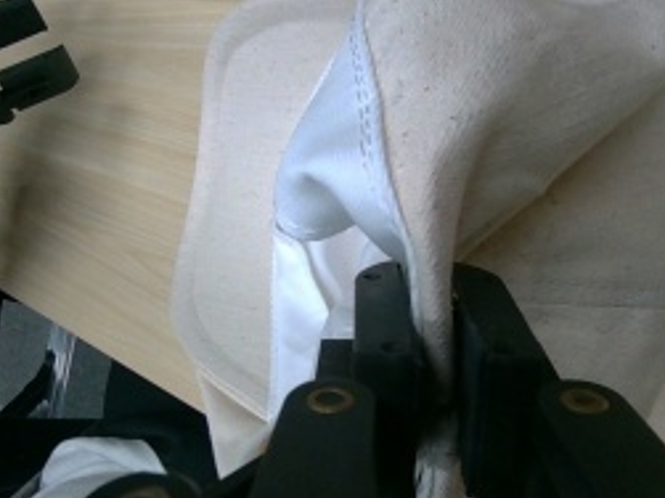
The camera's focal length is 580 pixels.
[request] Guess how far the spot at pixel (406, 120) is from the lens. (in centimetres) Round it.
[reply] 9 cm
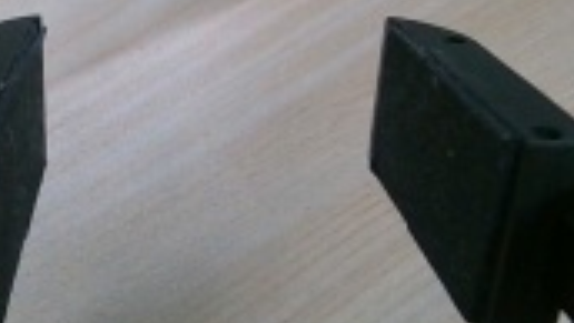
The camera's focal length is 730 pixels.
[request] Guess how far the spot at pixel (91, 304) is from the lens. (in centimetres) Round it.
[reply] 14 cm
